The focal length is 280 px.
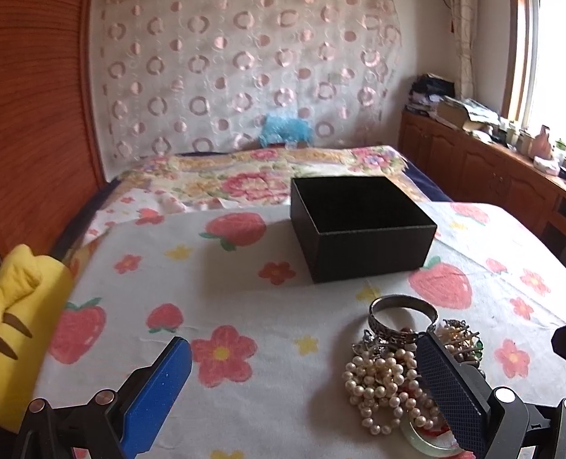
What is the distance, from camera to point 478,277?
26.3 centimetres

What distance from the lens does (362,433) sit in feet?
0.457

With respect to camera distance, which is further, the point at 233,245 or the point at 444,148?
the point at 444,148

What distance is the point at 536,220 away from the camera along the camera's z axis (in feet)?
3.069

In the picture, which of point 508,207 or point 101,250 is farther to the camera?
point 508,207

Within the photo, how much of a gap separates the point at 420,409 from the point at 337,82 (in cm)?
215.5

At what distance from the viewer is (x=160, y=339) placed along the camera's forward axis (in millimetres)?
204

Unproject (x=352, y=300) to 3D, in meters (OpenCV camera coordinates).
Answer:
(0.063, 0.064, 0.242)

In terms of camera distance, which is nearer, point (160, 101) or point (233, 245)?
point (233, 245)

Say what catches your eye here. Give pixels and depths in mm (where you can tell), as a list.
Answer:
- cloth (260,314): 231 mm
- silver bangle (403,311)
- bed (260,173): 1241 mm
- green jade bangle (428,446)
- yellow plush toy (14,332)
- pearl necklace (378,391)

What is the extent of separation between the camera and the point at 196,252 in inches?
11.94

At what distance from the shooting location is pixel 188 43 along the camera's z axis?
1.573 m

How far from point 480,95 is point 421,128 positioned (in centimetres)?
59.1

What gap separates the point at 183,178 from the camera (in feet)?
3.908

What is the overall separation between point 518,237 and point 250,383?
45.0 cm

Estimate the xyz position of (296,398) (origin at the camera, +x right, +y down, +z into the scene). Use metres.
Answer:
(0.007, 0.114, 0.165)

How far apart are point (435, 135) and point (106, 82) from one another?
2.427 metres

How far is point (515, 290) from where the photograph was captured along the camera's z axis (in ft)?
0.792
